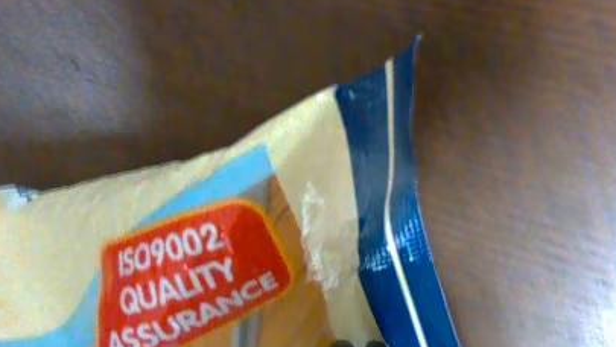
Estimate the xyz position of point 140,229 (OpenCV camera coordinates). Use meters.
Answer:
(-0.034, 0.011, 0.104)

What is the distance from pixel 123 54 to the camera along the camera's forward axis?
96 millimetres

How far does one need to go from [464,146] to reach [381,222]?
0.066 feet

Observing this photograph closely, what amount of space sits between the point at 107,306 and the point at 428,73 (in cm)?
8.3

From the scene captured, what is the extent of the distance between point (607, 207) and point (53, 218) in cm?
10.9

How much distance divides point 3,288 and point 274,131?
7.9 cm

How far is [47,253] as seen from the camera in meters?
0.113

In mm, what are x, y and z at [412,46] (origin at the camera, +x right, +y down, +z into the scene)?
(16, -19, 75)

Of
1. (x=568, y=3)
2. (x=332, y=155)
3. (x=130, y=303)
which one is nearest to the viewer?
(x=568, y=3)

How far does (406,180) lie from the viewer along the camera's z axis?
8.3 cm

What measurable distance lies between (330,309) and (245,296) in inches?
0.68

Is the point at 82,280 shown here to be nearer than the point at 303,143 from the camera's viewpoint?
No

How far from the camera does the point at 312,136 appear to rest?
0.086 meters

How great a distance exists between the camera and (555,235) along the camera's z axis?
78 millimetres

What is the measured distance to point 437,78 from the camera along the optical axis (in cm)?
7.5

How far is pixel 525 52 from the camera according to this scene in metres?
0.069

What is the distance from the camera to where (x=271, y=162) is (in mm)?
91

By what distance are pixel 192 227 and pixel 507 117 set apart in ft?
0.202

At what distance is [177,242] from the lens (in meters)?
0.100

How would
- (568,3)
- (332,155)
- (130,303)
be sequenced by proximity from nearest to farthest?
(568,3)
(332,155)
(130,303)

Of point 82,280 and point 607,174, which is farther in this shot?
point 82,280

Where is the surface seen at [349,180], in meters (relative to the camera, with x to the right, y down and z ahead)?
(0.007, 0.001, 0.087)

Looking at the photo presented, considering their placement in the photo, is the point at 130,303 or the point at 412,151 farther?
the point at 130,303
